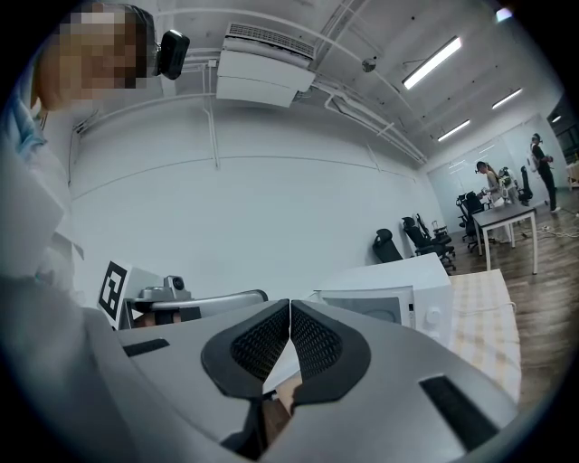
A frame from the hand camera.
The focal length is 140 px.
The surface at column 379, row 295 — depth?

33.2cm.

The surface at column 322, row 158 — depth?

154.3cm.

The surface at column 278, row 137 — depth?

134.8cm.

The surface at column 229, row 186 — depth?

101.7cm.

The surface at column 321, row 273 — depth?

116.8cm.

